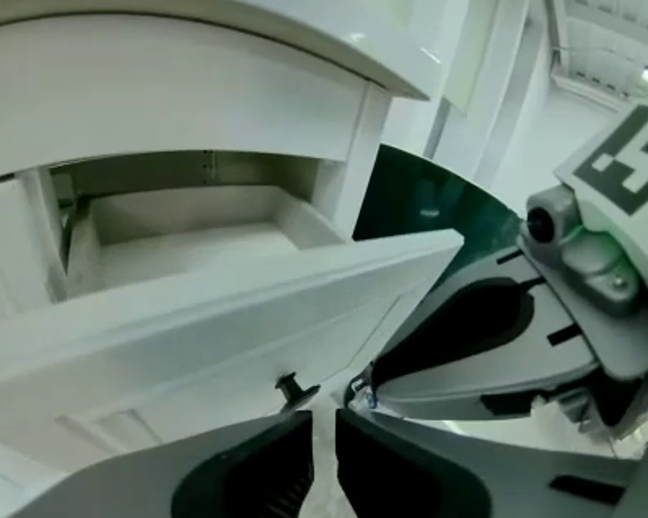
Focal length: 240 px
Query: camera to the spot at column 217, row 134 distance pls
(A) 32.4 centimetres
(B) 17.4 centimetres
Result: (B) 17.4 centimetres
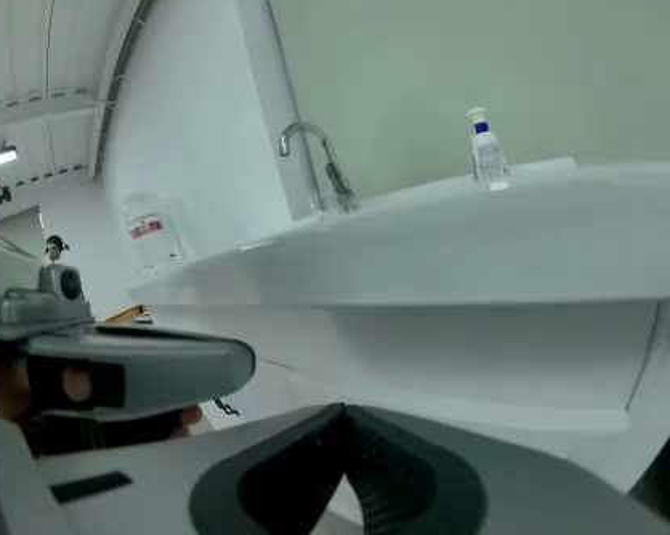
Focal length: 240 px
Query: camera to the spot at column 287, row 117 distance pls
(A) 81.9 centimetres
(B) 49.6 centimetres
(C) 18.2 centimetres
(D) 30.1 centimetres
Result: (A) 81.9 centimetres
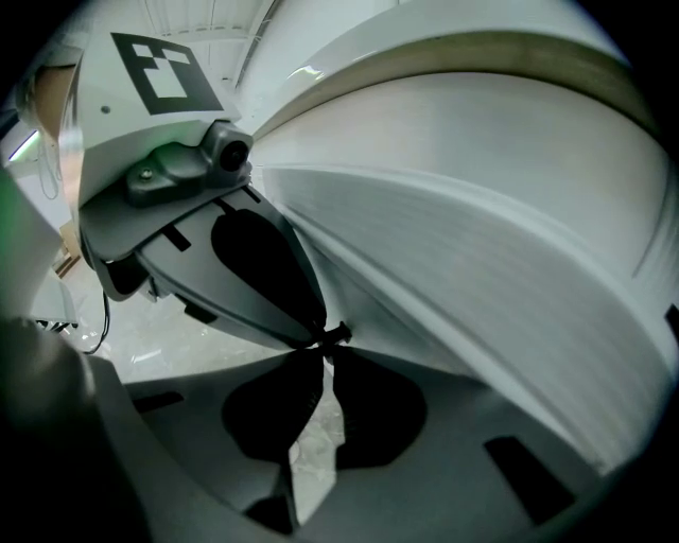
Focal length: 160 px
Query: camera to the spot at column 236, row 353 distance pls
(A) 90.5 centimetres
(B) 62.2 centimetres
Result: (B) 62.2 centimetres
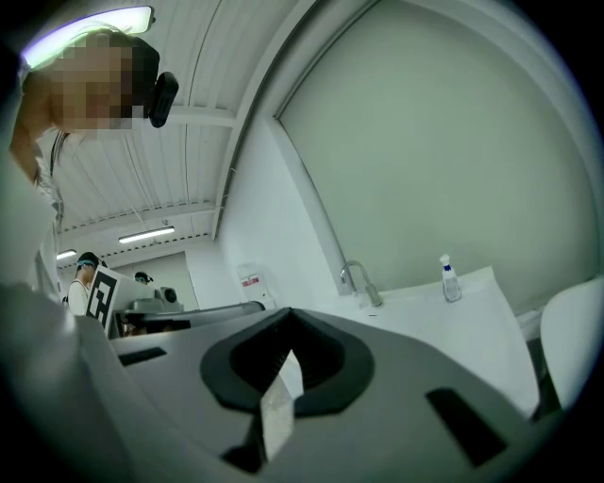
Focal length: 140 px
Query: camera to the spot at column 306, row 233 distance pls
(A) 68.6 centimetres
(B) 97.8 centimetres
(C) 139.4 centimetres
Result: (B) 97.8 centimetres
